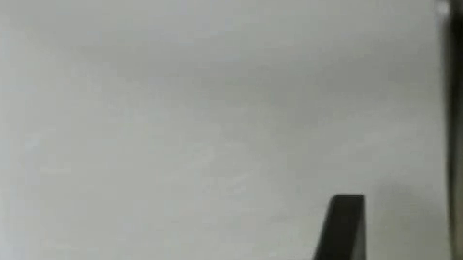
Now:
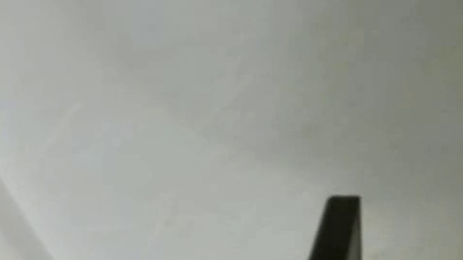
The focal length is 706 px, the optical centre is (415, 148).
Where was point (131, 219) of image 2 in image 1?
[81, 242]
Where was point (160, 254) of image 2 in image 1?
out of view
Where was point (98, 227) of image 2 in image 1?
[48, 239]
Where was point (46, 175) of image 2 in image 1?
[13, 174]
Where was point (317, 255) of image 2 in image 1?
on the gripper
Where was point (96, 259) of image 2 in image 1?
out of view
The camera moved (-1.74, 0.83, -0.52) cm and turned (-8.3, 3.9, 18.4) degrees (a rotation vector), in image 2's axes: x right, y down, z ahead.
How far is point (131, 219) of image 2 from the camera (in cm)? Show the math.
Same point in image 1: (81, 242)
Lens distortion: small
Without the rotation = (81, 242) rotated by (8.3, -3.9, -18.4) degrees = (60, 252)
Disparity in x = 60 - 131 = -71 px
Pixels from centre = 60 - 415 = -355 px
Depth = (focal length · move right - pixels from centre · move ahead) / disparity = (706 · (-1.74) - (-355) · (-0.52)) / (-71) = (-1228.44 - 184.6) / (-71) = -1413.04 / (-71) = 19.9 cm
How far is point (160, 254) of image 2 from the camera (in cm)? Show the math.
Same point in image 1: out of view, so can't triangulate
Depth ≈ 21.2 cm
